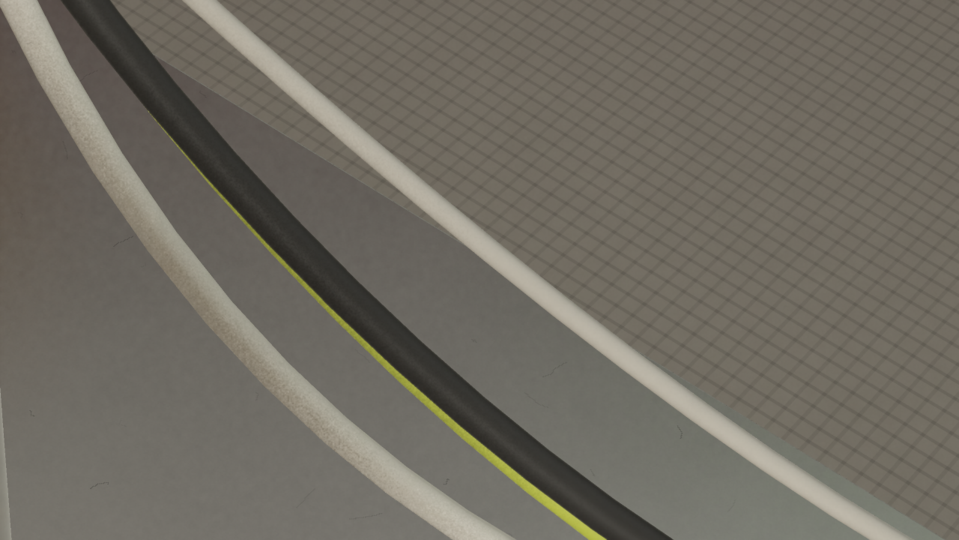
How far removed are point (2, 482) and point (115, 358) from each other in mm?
229

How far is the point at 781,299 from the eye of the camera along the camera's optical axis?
206.5 cm

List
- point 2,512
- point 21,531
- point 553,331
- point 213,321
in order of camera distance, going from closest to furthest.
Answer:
point 213,321 < point 2,512 < point 21,531 < point 553,331

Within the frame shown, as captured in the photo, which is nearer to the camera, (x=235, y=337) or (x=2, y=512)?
(x=235, y=337)

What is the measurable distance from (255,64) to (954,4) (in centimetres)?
180.3

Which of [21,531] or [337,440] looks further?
[21,531]

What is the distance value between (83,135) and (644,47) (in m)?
1.659

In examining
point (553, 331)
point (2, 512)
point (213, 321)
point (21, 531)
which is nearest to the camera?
point (213, 321)

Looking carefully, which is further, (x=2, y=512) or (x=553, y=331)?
(x=553, y=331)

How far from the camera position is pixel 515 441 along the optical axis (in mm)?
603

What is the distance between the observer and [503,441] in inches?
23.73

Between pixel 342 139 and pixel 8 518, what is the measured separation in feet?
0.695

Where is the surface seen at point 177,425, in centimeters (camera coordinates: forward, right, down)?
(92.7, -9.9, 5.1)

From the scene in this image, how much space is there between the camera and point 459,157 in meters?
2.139

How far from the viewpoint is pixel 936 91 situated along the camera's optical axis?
2.230 meters

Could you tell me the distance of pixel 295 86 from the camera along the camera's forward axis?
0.561m

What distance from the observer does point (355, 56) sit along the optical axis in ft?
7.239

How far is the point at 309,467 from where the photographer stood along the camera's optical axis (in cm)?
91.9

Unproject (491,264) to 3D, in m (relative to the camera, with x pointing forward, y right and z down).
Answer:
(0.568, 0.002, -0.001)

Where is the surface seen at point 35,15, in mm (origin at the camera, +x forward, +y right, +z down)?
(586, -92, -53)

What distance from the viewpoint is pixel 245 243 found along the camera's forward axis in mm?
984

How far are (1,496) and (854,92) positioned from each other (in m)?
1.572

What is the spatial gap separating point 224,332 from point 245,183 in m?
0.047
